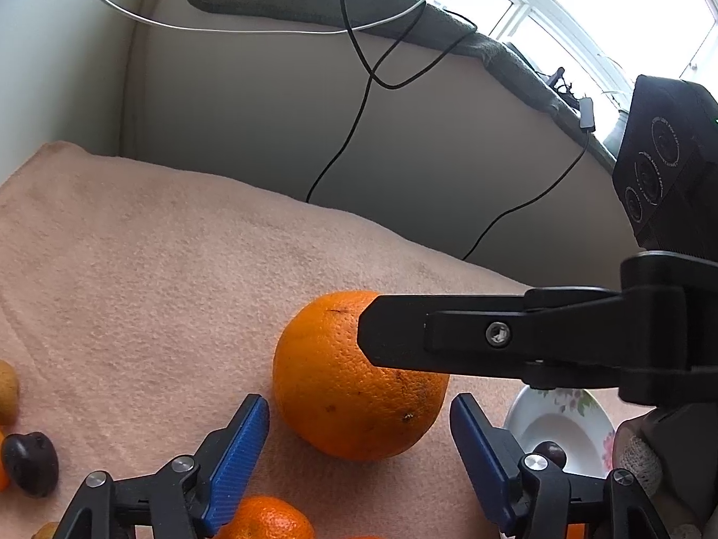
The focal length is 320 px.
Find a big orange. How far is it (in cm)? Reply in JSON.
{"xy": [351, 409], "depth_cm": 10.7}
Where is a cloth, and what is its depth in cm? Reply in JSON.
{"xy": [137, 293], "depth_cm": 13.3}
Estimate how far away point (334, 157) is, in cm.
32.5
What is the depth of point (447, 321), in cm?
6.8
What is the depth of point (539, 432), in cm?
18.5
